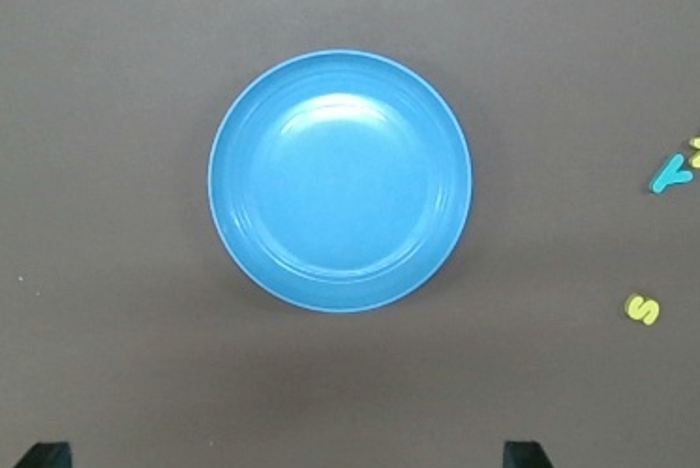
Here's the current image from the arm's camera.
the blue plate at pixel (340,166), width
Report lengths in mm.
197 millimetres
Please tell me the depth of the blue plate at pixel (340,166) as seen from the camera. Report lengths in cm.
56.4 centimetres
